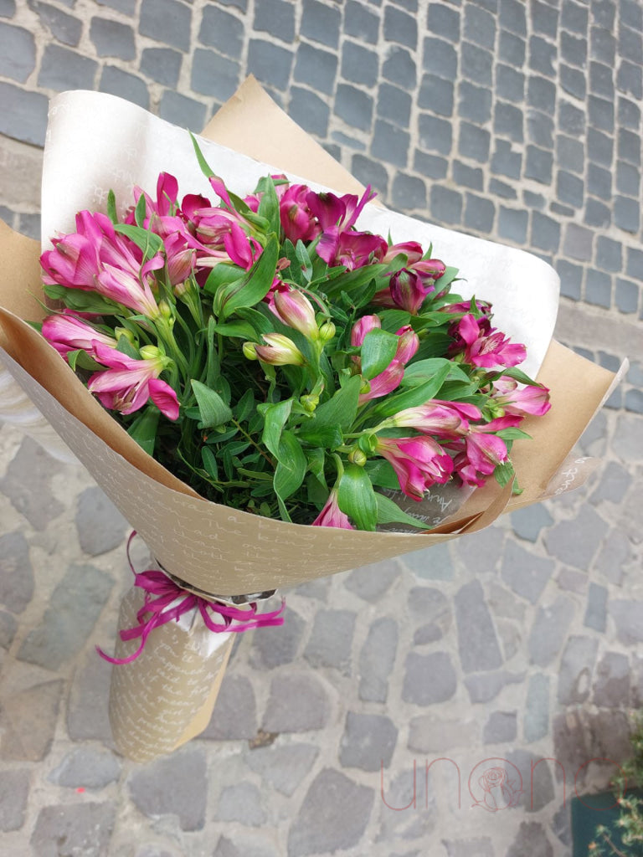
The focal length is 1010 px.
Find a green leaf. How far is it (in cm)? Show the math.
Location: (249, 283)
Edges: (219, 316), (278, 243)
Size in the image = sqrt((278 - 219)^2 + (316 - 243)^2) = 94 px
Actual size: about 5.4 cm
Distance = focal length * actual size / size in the image = 1010 * 5.4 / 94 = 58.0 cm
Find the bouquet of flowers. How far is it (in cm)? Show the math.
Location: (285, 353)
Edges: (41, 257), (525, 435)
Size in the image = sqrt((525 - 41)^2 + (435 - 257)^2) = 516 px
Actual size: about 31.1 cm
Distance = focal length * actual size / size in the image = 1010 * 31.1 / 516 = 60.9 cm
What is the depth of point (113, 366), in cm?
56.9
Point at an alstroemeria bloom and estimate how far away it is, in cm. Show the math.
Location: (132, 383)
Edges: (95, 372), (177, 402)
Size in the image = sqrt((177 - 95)^2 + (402 - 372)^2) = 87 px
Actual size: about 5.0 cm
Distance = focal length * actual size / size in the image = 1010 * 5.0 / 87 = 58.0 cm
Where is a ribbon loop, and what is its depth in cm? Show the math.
Location: (182, 603)
Edges: (96, 646), (283, 617)
Size in the image = sqrt((283 - 96)^2 + (646 - 617)^2) = 189 px
Actual size: about 15.5 cm
Distance = focal length * actual size / size in the image = 1010 * 15.5 / 189 = 82.8 cm
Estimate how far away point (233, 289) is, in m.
0.580
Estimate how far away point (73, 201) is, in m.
0.666
